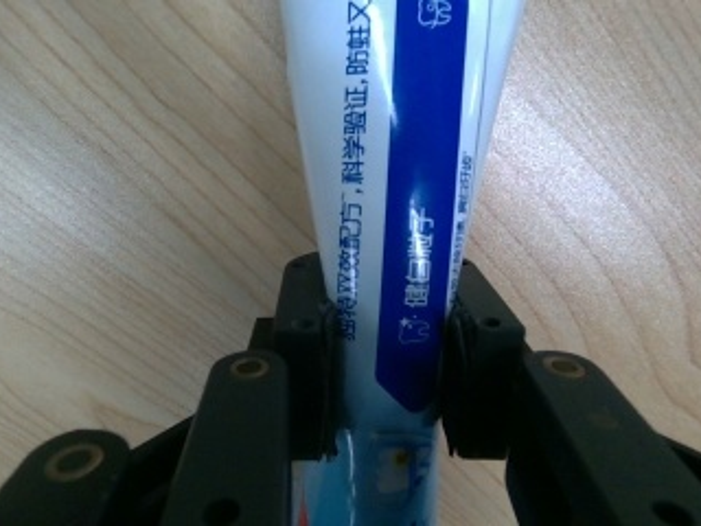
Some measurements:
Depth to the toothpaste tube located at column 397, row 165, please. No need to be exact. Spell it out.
seventy-two millimetres
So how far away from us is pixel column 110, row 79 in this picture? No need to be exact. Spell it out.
one hundred six millimetres
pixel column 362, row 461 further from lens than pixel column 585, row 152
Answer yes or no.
no
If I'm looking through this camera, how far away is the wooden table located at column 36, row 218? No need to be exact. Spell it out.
one hundred fourteen millimetres
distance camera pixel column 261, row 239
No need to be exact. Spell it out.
one hundred sixteen millimetres
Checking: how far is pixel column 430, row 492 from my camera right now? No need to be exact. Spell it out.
eighty-eight millimetres
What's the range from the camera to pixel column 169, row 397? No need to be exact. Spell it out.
one hundred twenty-eight millimetres
